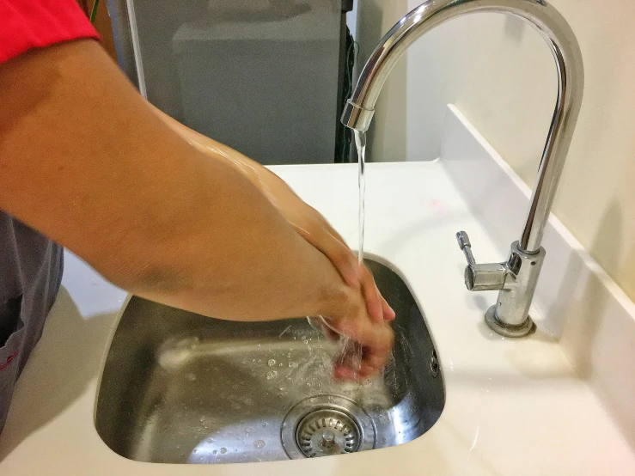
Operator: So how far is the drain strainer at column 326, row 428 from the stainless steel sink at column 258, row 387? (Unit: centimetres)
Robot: 9.5
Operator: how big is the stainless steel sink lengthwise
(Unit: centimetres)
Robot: 39.1
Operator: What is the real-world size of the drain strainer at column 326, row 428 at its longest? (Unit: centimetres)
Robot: 10.3
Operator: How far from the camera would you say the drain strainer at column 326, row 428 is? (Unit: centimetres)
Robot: 88.0
